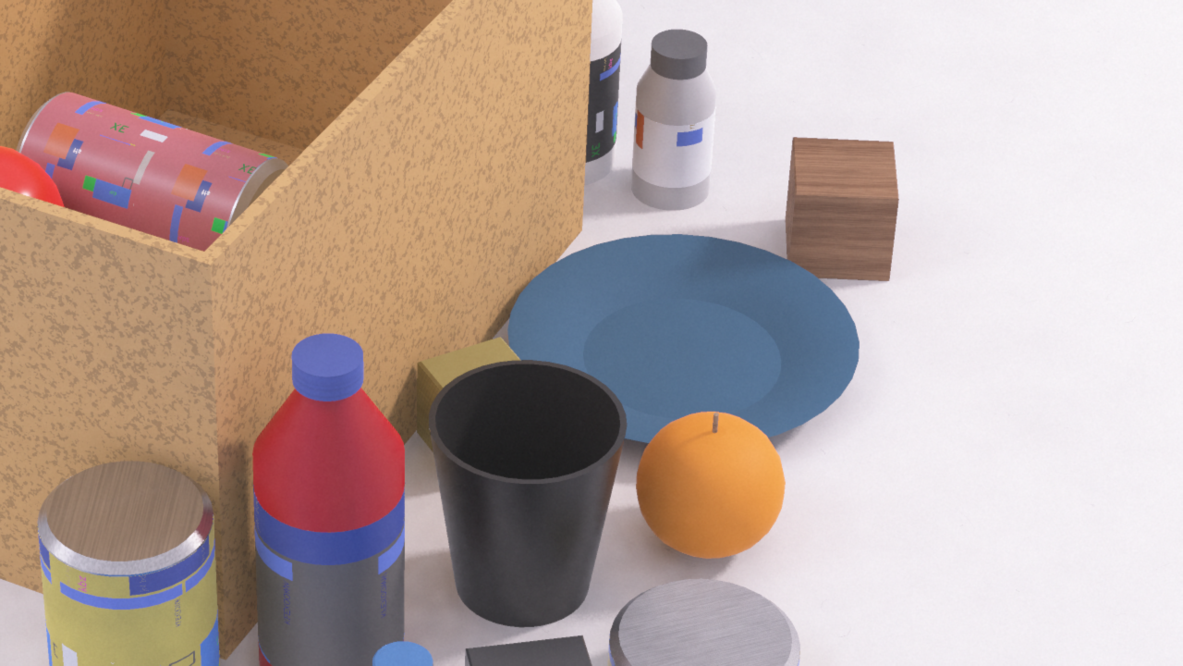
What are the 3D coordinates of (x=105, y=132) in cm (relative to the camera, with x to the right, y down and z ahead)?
(-22.8, -9.4, 151.3)

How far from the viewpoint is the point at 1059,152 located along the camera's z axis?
1814 mm

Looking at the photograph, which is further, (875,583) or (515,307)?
(515,307)

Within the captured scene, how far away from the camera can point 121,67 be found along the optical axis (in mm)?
1744

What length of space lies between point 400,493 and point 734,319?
0.330 m

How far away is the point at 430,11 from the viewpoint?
5.543ft

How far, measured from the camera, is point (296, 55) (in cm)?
174.6

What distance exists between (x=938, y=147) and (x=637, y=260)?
220 millimetres

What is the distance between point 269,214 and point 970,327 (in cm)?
46.2

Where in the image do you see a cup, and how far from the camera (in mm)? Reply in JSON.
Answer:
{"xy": [526, 524], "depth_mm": 1432}

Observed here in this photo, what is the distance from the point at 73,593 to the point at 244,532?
0.105m

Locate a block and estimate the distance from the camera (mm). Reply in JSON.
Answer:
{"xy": [842, 207], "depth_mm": 1680}

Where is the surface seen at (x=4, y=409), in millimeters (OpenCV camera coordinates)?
(-260, 34, 1428)

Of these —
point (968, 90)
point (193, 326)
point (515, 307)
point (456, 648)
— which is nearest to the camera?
point (193, 326)

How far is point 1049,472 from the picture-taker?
158.7 cm

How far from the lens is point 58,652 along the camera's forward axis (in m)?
1.385

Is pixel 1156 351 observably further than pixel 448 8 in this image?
Yes

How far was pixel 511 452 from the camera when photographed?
4.933ft

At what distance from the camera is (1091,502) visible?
156.9 cm
